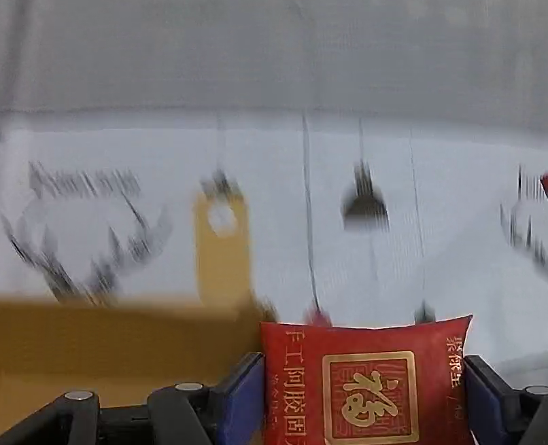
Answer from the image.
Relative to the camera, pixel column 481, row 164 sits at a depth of 60cm.
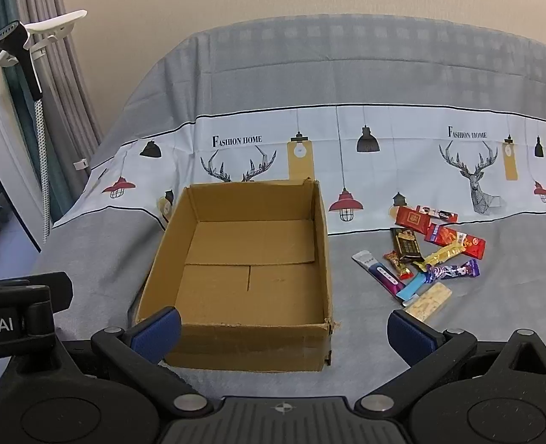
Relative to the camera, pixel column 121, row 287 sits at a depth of 48cm.
